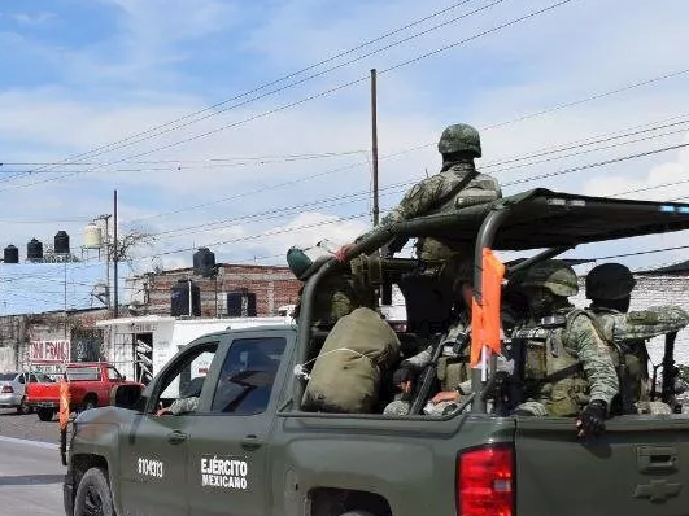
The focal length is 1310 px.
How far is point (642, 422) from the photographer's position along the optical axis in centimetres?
627

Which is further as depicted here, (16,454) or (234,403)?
(16,454)

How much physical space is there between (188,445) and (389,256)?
1.74 metres

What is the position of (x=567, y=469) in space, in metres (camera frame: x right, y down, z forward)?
(0.98, 0.95, 6.00)

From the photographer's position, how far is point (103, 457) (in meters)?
9.28

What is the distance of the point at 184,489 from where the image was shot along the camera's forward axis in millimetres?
8131

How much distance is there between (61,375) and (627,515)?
31.5 meters

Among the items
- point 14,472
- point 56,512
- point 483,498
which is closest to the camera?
point 483,498

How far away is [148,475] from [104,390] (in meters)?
28.4

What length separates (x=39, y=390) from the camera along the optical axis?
36271 millimetres

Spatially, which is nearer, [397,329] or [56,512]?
[397,329]

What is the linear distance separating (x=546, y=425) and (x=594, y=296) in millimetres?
1380

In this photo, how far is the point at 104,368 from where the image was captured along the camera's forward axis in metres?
37.1

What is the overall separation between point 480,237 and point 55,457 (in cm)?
1648

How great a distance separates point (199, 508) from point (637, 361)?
8.94ft

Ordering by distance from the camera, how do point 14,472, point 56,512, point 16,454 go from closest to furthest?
point 56,512, point 14,472, point 16,454

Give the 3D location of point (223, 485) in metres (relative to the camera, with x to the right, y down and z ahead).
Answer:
(-0.71, 1.35, 7.71)

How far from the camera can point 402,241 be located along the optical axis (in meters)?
7.37

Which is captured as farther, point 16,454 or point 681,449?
point 16,454

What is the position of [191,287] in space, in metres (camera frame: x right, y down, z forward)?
(-5.74, 1.10, 49.01)

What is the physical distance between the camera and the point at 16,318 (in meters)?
64.3

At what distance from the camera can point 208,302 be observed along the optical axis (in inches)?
2557

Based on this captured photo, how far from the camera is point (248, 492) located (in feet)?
24.4
